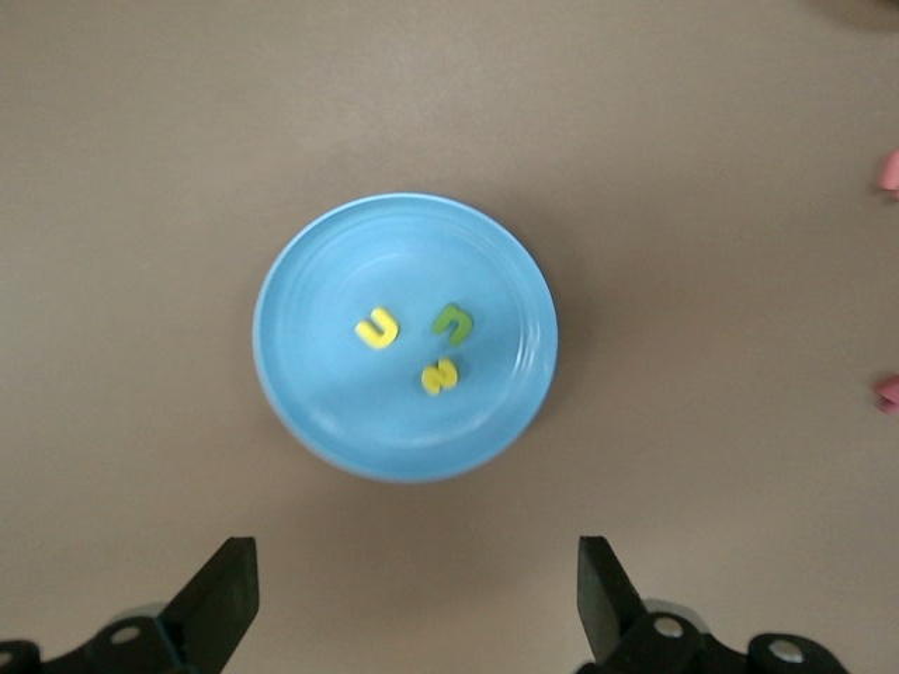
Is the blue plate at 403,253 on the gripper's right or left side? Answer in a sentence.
The side of the gripper that the blue plate at 403,253 is on is the left.

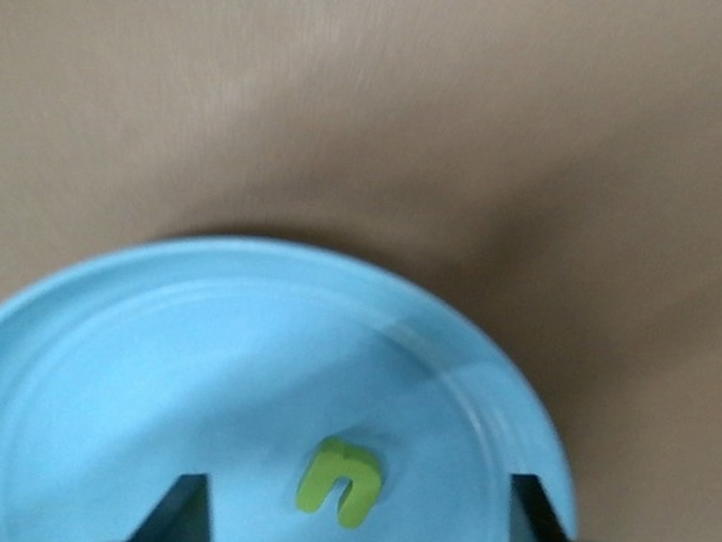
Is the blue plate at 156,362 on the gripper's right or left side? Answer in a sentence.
The side of the gripper that the blue plate at 156,362 is on is the left.

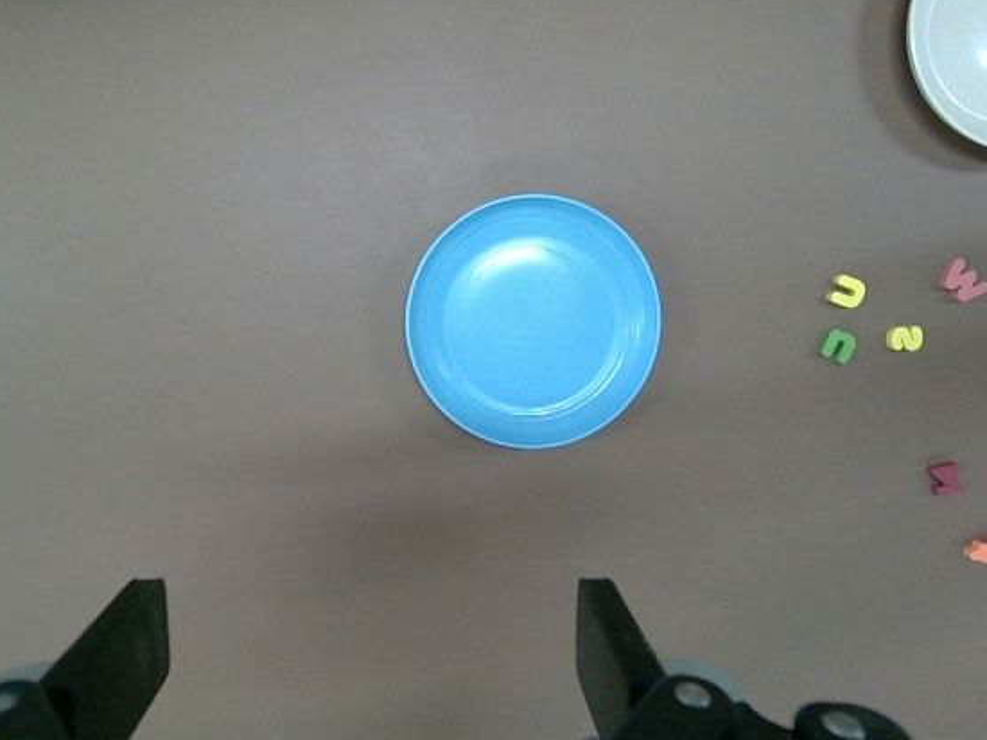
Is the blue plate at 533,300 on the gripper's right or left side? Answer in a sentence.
The side of the gripper that the blue plate at 533,300 is on is the right.

